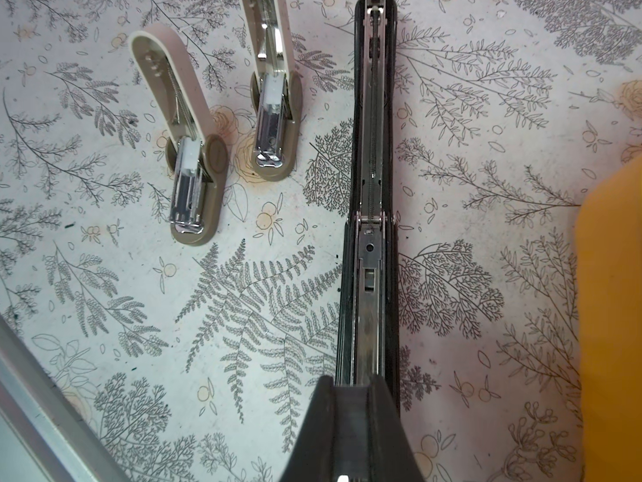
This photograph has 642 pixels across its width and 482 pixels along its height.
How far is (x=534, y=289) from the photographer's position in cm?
15.5

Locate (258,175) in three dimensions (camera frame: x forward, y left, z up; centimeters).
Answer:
(20.2, 4.1, 4.2)

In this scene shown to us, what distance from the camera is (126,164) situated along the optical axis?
224 millimetres

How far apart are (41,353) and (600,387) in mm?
311

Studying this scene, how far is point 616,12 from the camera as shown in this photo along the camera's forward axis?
0.569 ft

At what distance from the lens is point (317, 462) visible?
64 millimetres

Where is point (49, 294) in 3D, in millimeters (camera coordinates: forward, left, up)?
(215, 175, -32)

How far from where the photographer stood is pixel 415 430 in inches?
6.13

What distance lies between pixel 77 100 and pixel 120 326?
0.17 m

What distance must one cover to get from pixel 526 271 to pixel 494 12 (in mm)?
174

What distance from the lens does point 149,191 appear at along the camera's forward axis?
0.22 m

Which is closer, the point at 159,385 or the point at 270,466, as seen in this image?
the point at 270,466

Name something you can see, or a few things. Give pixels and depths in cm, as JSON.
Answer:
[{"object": "yellow tray", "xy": [617, 289], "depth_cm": 11.1}]

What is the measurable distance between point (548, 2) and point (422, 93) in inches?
4.45

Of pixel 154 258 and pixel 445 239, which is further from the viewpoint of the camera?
pixel 154 258

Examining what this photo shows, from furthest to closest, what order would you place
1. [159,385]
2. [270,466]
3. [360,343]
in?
[159,385], [270,466], [360,343]

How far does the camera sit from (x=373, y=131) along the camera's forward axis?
16.3 centimetres

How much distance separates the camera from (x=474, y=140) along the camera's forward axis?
0.581 ft
